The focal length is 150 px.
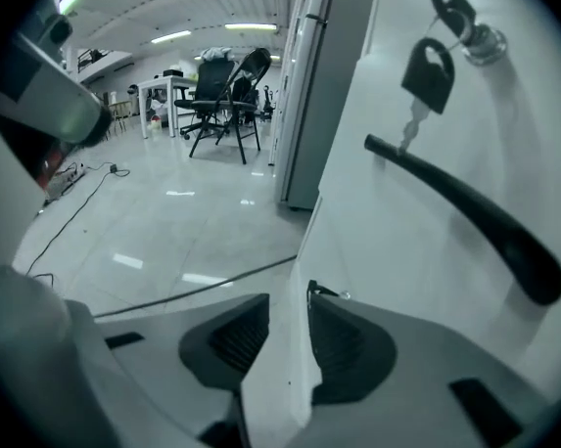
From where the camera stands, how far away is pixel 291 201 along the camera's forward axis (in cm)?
58.6

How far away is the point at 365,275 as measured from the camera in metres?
0.083

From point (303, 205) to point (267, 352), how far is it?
501 millimetres

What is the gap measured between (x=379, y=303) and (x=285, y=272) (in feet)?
1.157

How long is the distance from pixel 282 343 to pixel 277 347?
0.044 feet

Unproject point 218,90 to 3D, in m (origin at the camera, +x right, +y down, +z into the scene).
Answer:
(-0.736, -1.533, 1.290)

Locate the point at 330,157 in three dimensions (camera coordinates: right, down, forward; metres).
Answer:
(0.064, -0.086, 0.175)

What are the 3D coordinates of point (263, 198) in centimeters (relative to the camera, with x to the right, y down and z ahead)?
(-7.8, -12.0, 67.7)

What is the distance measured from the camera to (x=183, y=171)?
31.05 inches

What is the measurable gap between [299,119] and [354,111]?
338mm

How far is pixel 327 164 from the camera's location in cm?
18.4

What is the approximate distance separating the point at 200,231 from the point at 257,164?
68.7 cm

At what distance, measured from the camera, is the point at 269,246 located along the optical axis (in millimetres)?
468

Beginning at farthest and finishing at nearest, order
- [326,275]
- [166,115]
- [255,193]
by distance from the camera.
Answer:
1. [166,115]
2. [255,193]
3. [326,275]

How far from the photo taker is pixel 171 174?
2.449 feet

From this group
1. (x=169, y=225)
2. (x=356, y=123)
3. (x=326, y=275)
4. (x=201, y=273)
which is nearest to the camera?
(x=356, y=123)

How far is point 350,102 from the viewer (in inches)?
4.97

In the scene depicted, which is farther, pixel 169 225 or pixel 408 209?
pixel 169 225

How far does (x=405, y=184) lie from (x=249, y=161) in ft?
3.573

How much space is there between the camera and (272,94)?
135.16 inches

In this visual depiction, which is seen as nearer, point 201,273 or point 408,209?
point 408,209

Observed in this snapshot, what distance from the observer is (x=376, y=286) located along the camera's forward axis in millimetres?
71

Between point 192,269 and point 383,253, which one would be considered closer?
point 383,253
